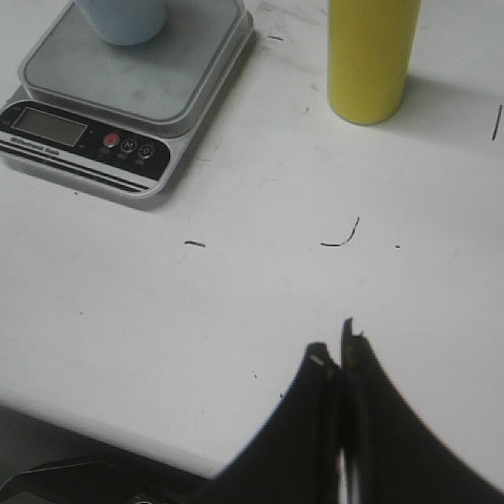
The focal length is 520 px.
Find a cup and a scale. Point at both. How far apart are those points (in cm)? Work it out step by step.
Cup: at (124, 21), depth ≈ 38.4 cm
Scale: at (103, 116), depth ≈ 39.6 cm
Difference in the image plane ≈ 7.0 cm
Depth difference = 39.6 − 38.4 = 1.2 cm
Total distance = √(difference in the image plane² + depth difference²) = √(7.0² + 1.2²) = 7.1 cm
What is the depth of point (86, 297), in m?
0.357
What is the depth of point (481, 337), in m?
0.347
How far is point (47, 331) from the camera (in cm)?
34.6
